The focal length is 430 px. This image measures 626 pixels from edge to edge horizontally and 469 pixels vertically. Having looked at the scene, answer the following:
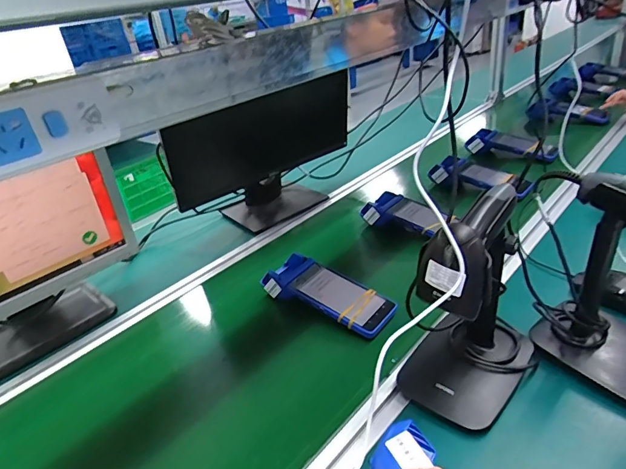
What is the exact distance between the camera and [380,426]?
521mm

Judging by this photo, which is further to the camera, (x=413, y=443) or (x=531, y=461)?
(x=531, y=461)

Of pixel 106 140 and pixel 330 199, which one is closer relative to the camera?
pixel 106 140

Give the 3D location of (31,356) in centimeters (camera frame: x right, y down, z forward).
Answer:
(-44.9, 19.4, 68.8)

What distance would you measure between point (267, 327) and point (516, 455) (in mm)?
400

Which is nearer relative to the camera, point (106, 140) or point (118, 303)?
point (106, 140)

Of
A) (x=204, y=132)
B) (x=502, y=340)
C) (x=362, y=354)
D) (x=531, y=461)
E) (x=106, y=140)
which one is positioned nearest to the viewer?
(x=106, y=140)

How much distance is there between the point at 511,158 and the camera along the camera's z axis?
1210mm

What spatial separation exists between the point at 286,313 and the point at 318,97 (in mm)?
570

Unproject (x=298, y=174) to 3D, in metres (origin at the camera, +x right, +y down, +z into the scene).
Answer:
(-0.038, -0.151, 1.094)

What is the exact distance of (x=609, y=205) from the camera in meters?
0.465

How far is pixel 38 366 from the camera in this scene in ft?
2.218

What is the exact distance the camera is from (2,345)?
70.3 cm

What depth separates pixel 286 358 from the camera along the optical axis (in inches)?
24.26

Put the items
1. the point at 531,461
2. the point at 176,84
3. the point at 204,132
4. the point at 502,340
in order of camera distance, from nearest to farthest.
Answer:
1. the point at 176,84
2. the point at 531,461
3. the point at 502,340
4. the point at 204,132

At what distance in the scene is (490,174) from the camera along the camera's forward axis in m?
1.014

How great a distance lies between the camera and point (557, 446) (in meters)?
0.475

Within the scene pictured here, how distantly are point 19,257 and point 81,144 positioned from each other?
1.454 ft

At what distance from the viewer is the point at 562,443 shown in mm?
474

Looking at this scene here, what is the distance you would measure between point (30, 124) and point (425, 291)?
1.213 ft

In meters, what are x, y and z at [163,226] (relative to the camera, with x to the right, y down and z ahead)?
(-0.348, -0.018, 1.008)

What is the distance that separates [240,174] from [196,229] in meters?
0.423

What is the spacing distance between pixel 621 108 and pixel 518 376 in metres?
1.149
